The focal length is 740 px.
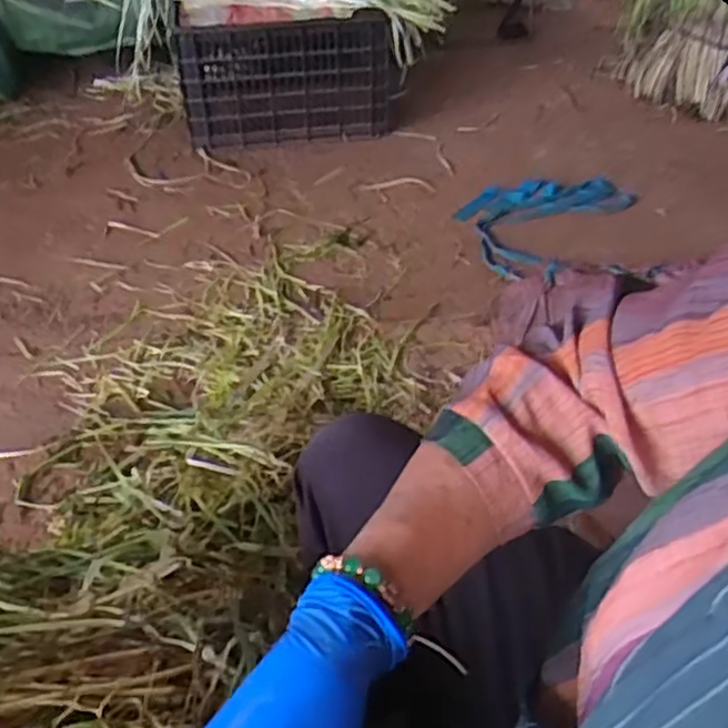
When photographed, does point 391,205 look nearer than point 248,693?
No

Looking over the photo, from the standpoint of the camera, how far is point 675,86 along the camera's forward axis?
6.082 feet

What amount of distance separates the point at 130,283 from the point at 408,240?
1.761 ft

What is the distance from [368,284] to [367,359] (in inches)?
8.40

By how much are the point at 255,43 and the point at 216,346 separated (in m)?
0.792

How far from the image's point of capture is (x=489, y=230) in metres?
1.477

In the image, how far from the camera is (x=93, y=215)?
1516 millimetres

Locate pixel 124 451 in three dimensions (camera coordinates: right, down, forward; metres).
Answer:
(-0.342, 0.125, 1.056)

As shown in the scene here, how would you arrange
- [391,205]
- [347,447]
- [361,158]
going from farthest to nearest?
1. [361,158]
2. [391,205]
3. [347,447]

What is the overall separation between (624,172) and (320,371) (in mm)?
951

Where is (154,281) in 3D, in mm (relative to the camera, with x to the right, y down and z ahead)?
(-386, -152, 1360)

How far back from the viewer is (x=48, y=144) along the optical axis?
5.553 ft

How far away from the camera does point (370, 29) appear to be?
5.333 feet

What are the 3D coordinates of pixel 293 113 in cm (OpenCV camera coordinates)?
(-16.5, -58.7, 172.9)

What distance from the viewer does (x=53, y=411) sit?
3.668 feet

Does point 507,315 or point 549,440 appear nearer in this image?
point 549,440

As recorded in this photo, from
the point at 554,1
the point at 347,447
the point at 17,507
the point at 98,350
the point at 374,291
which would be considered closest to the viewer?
the point at 347,447

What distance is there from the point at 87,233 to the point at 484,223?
0.801m

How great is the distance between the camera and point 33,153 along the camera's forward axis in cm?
166.2

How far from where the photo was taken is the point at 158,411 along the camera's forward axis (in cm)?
111.4

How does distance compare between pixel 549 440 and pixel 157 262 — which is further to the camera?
pixel 157 262

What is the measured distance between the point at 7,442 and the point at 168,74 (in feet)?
3.933

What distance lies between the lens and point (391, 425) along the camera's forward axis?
0.595 meters
